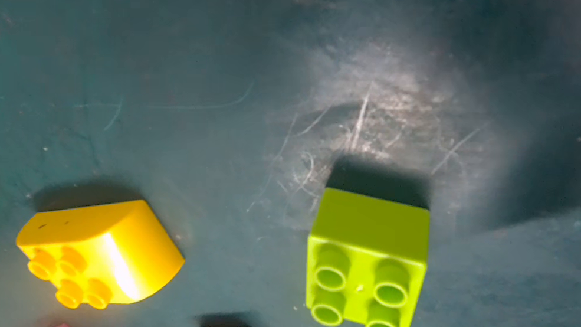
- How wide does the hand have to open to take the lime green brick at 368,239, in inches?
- roughly 1.2 inches
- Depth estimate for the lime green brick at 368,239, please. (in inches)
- roughly 4.1 inches
